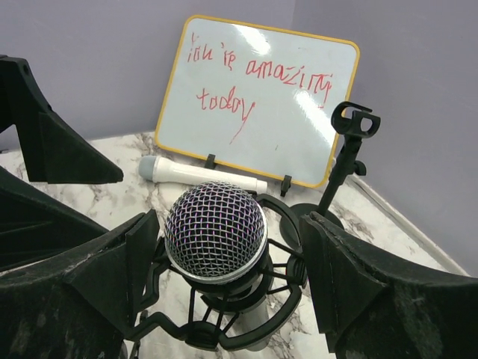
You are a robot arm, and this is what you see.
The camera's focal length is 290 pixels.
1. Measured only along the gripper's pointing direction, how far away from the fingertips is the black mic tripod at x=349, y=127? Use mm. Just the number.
196
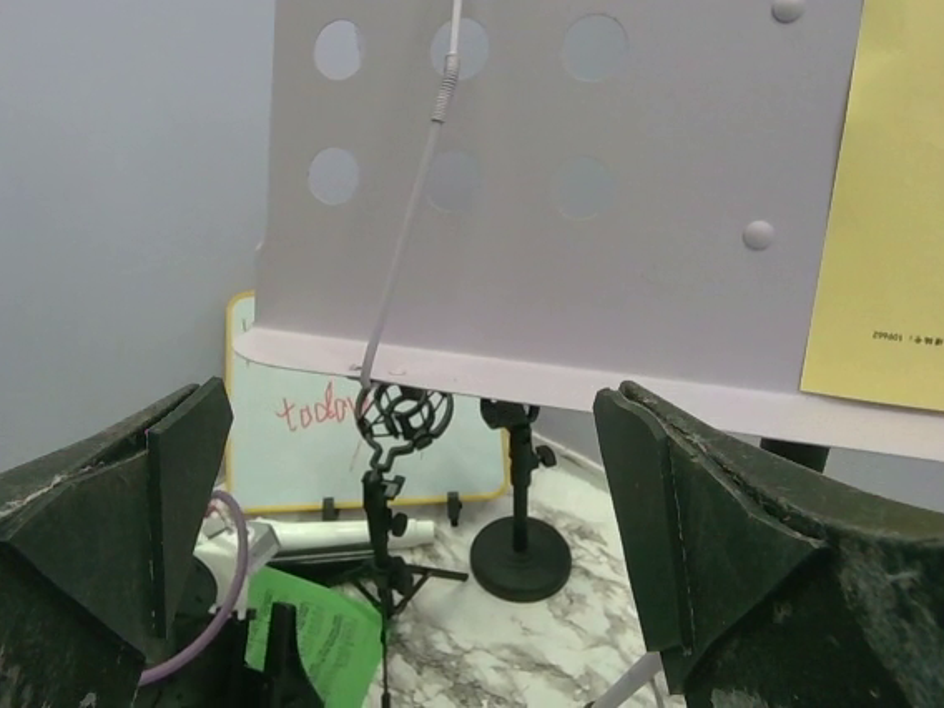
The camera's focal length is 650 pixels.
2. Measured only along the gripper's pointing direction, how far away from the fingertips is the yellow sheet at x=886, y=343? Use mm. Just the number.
30
